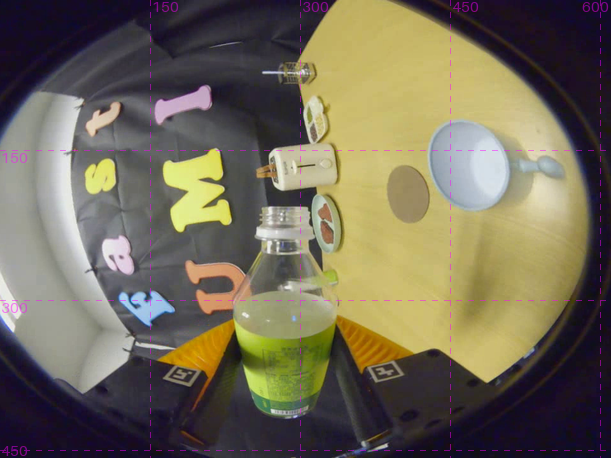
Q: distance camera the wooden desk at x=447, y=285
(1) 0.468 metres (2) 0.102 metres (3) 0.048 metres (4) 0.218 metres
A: 4
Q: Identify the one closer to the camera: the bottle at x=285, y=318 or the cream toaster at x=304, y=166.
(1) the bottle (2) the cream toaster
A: 1
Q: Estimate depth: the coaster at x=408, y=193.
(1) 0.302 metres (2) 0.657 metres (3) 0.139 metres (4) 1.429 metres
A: 1
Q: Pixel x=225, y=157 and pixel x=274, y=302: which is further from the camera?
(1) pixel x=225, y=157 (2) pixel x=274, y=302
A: 1
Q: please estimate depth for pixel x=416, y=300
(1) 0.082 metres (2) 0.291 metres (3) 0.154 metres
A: 2
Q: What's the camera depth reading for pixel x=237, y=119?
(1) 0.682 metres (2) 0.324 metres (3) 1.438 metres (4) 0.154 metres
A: 1
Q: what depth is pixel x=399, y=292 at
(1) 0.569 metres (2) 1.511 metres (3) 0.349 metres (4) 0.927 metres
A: 3
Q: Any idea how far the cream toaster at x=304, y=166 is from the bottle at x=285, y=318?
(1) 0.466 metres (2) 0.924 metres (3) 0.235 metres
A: 1
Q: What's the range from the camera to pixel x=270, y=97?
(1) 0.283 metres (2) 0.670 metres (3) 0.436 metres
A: 2
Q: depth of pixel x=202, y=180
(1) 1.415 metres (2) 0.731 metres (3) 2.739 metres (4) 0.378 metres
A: 2
